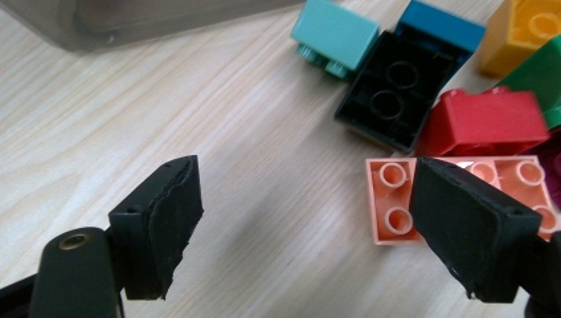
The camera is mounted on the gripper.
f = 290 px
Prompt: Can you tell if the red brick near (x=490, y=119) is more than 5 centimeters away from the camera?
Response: Yes

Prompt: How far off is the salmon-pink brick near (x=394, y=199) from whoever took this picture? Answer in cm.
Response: 10.3 centimeters

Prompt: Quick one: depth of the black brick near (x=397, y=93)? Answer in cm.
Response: 12.1 centimeters

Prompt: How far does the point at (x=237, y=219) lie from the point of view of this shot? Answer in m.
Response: 0.125 meters

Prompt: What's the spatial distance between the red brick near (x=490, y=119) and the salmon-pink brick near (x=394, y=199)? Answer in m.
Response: 0.045 meters

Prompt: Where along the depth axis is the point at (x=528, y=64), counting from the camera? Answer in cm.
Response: 10.5 centimeters

